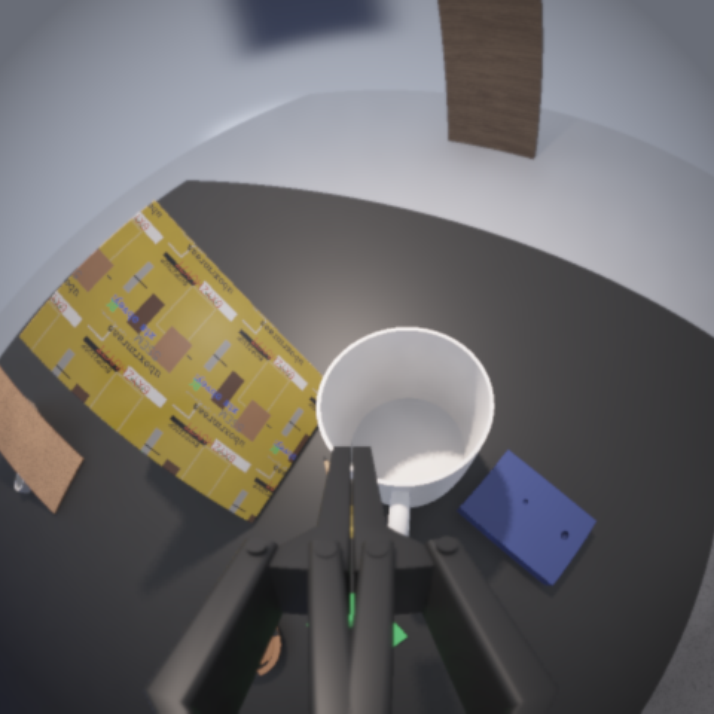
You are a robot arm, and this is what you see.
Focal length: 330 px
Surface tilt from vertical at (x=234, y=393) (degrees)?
33

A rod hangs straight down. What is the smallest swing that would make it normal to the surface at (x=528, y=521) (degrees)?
0

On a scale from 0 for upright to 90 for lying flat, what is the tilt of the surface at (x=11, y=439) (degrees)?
65

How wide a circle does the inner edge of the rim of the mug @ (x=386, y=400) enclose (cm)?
9

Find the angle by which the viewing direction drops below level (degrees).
54

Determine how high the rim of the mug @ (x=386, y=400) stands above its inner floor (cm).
8

